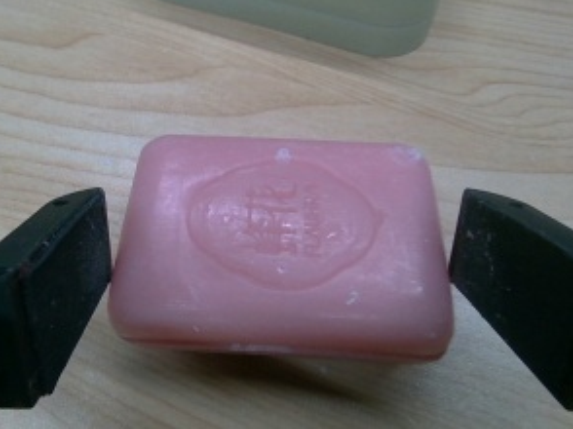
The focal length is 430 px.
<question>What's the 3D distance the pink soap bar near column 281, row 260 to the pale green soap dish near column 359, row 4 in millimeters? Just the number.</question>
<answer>106</answer>
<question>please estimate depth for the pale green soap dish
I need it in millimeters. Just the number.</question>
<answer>148</answer>
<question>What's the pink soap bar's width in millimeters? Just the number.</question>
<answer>65</answer>
